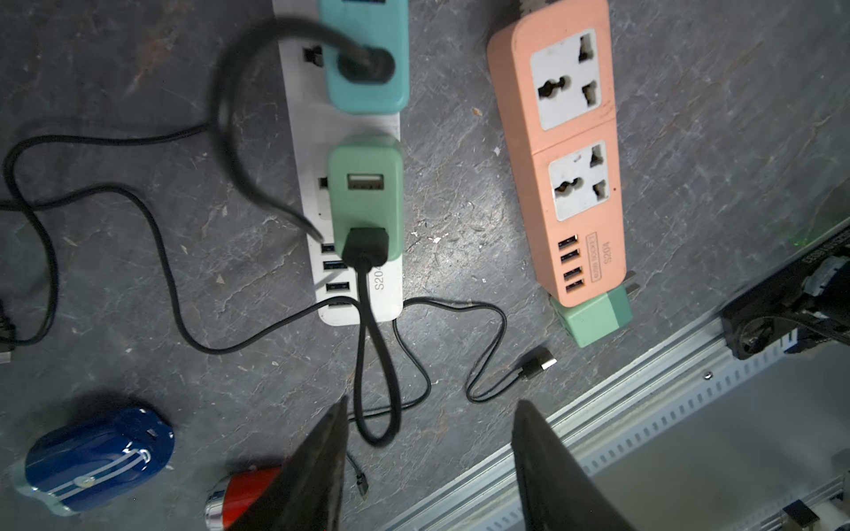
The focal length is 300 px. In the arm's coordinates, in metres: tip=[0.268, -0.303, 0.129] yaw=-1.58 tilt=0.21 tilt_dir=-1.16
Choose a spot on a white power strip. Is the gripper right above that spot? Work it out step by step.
White power strip: at (391, 298)
Where the gripper would land: (401, 295)
Gap right in the image ≈ -0.006 m
Gap up in the image ≈ -0.002 m
Image right, in the arm's axes = (cos(yaw), sin(yaw)) = (cos(-1.58), sin(-1.58)) = (-0.009, -1.000)
Image up, in the arm's axes = (-sin(yaw), cos(yaw)) = (1.000, -0.009)
Move = gap right · image right + gap up · image up = -0.006 · (-0.009, -1.000) + (-0.002) · (1.000, -0.009) = (-0.002, 0.006) m
New position = tip + move = (0.268, -0.303) + (-0.002, 0.006) = (0.266, -0.297) m
Length of the move = √((-0.002)² + 0.006²) = 0.006 m
Lined up (within 0.02 m)? 0.006 < 0.02, so yes
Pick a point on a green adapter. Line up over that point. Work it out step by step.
Green adapter: at (366, 202)
Where the gripper would land: (401, 295)
Gap right in the image ≈ -0.015 m
Gap up in the image ≈ 0.059 m
Image right, in the arm's axes = (cos(yaw), sin(yaw)) = (cos(-1.58), sin(-1.58)) = (-0.009, -1.000)
Image up, in the arm's axes = (-sin(yaw), cos(yaw)) = (1.000, -0.009)
Move = gap right · image right + gap up · image up = -0.015 · (-0.009, -1.000) + 0.059 · (1.000, -0.009) = (0.059, 0.014) m
New position = tip + move = (0.268, -0.303) + (0.059, 0.014) = (0.327, -0.289) m
Length of the move = √(0.059² + 0.014²) = 0.061 m
Lined up to begin with (within 0.02 m)? 0.061 ≥ 0.02, so no
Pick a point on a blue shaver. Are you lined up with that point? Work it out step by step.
Blue shaver: at (98, 455)
Where the gripper would land: (401, 295)
Gap right in the image ≈ -0.187 m
Gap up in the image ≈ -0.090 m
Image right, in the arm's axes = (cos(yaw), sin(yaw)) = (cos(-1.58), sin(-1.58)) = (-0.009, -1.000)
Image up, in the arm's axes = (-sin(yaw), cos(yaw)) = (1.000, -0.009)
Move = gap right · image right + gap up · image up = -0.187 · (-0.009, -1.000) + (-0.090) · (1.000, -0.009) = (-0.088, 0.188) m
New position = tip + move = (0.268, -0.303) + (-0.088, 0.188) = (0.180, -0.115) m
Length of the move = √((-0.088)² + 0.188²) = 0.208 m
Lined up (within 0.02 m)? 0.208 ≥ 0.02, so no
